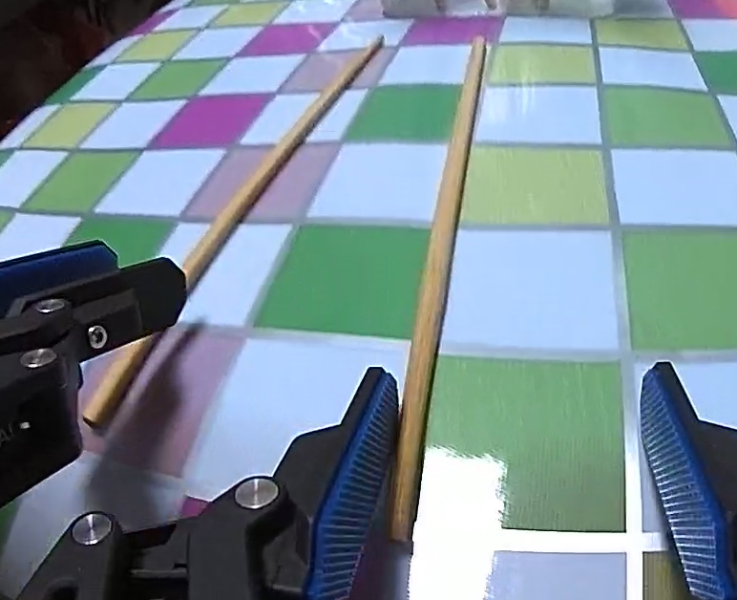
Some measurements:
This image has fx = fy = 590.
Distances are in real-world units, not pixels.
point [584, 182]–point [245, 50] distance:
22.9 centimeters
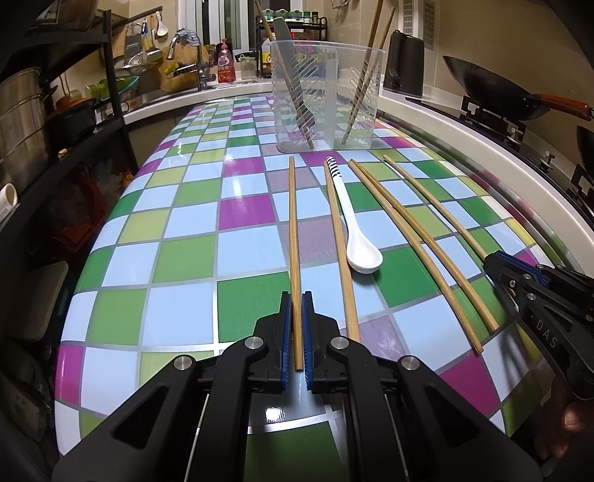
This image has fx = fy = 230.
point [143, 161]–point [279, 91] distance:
82.3 centimeters
